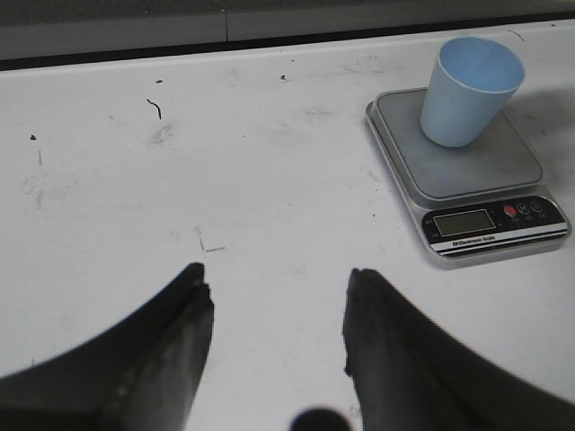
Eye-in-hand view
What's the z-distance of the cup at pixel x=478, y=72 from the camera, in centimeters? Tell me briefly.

Along the camera's viewing axis, the cup at pixel x=478, y=72 is 41.2cm out.

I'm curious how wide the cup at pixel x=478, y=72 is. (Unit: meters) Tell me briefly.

Side to side, the width of the cup at pixel x=478, y=72 is about 0.070m.

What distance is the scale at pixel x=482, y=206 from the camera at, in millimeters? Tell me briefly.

The scale at pixel x=482, y=206 lies at roughly 417mm from the camera.

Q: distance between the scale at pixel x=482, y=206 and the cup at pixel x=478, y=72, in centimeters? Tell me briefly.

The estimated distance from the cup at pixel x=478, y=72 to the scale at pixel x=482, y=206 is 12.6cm.

